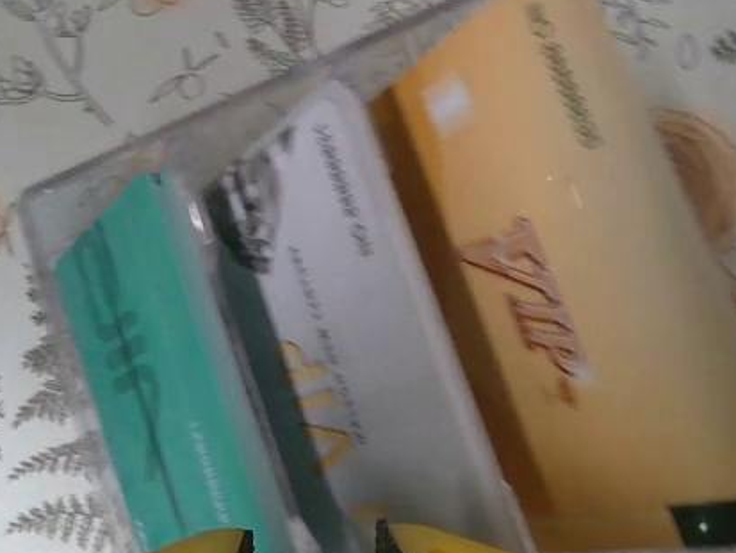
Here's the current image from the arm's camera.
The camera sees the credit cards @ (588, 277) at a depth of 11.3 centimetres.
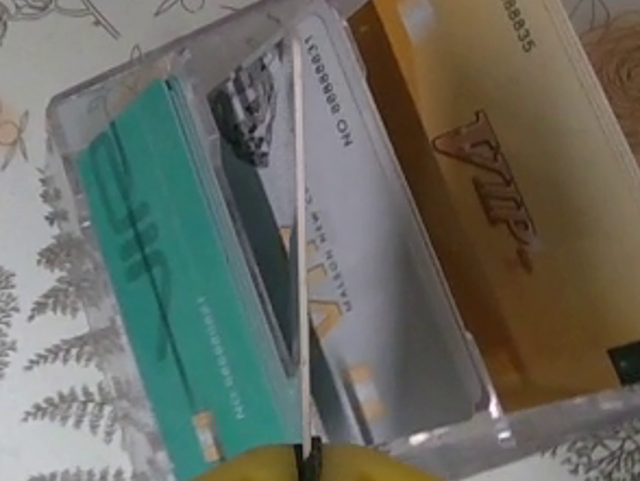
The camera sees the spot at (234, 373) at a depth of 18.1 centimetres.
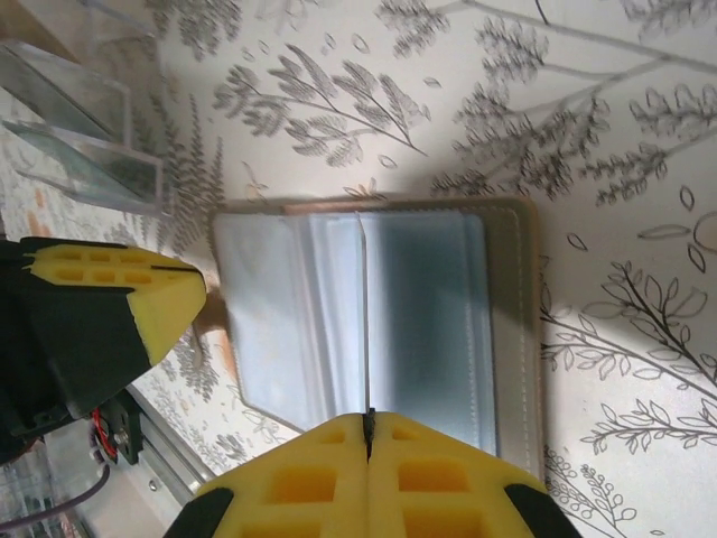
The camera sees the spot at (661, 96) at a depth of 8.9 centimetres.
